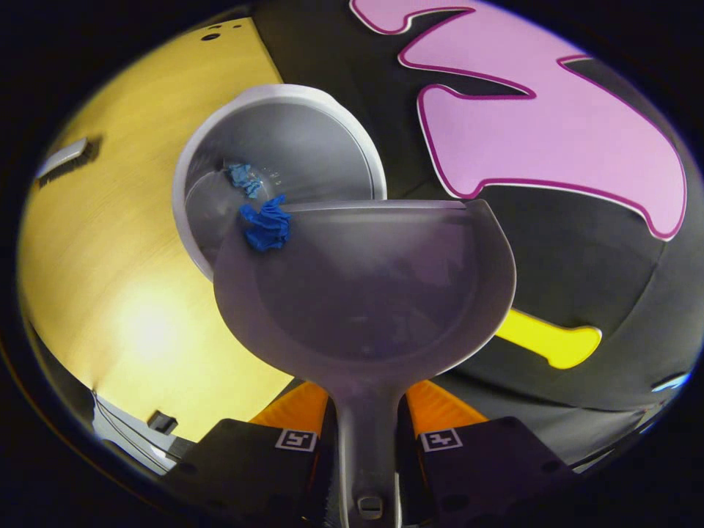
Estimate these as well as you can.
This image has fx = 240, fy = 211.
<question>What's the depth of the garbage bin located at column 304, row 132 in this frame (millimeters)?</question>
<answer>233 millimeters</answer>
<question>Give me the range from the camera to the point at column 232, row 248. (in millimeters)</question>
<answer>168 millimeters</answer>
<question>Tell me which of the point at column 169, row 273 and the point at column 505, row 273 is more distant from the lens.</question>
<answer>the point at column 169, row 273</answer>
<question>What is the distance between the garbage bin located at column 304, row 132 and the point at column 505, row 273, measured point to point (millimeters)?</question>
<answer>264 millimeters</answer>
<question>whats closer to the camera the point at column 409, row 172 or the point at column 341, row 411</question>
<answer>the point at column 341, row 411</answer>
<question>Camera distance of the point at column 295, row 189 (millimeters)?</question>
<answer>330 millimeters</answer>
